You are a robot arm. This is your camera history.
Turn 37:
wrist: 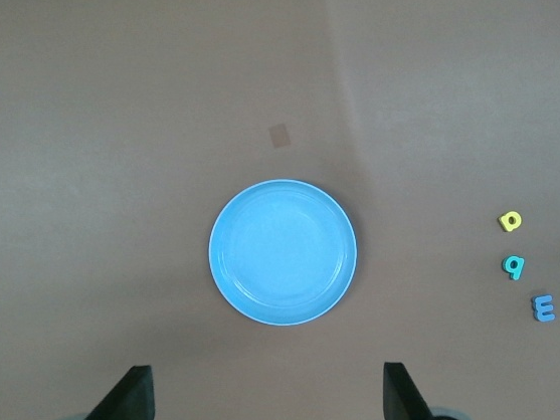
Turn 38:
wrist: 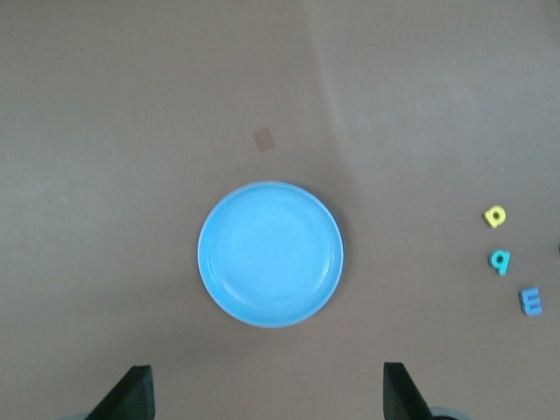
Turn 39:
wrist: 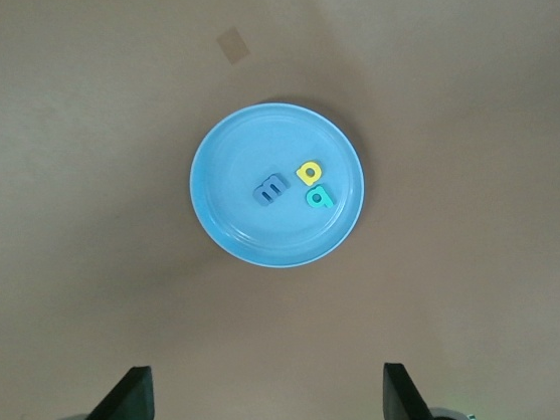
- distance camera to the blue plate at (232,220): 480 millimetres
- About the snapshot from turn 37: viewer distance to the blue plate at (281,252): 540 millimetres
